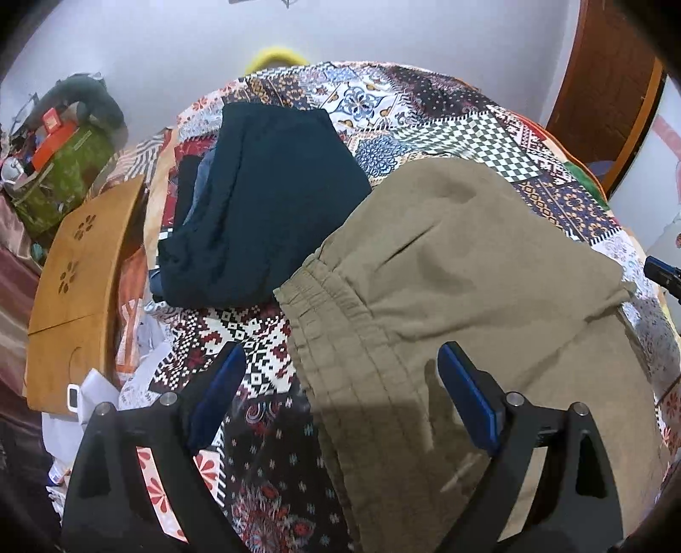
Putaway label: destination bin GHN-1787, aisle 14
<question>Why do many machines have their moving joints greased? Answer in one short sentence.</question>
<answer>Grease reduces friction and wear between the moving parts.</answer>
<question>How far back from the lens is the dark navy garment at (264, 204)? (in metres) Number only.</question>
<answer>0.277</answer>
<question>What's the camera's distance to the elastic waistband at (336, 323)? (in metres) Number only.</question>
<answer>0.159</answer>
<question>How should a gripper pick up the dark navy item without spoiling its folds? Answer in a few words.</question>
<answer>Support it from underneath, keeping it flat</answer>
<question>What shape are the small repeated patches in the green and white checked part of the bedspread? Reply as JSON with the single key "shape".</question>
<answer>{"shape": "square"}</answer>
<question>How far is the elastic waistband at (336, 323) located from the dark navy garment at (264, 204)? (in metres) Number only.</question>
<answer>0.180</answer>
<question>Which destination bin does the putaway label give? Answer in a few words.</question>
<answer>GHN-1787</answer>
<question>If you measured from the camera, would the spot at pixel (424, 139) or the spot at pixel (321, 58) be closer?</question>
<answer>spot at pixel (424, 139)</answer>
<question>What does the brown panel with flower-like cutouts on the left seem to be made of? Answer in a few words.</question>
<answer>Wood or a wood-like material</answer>
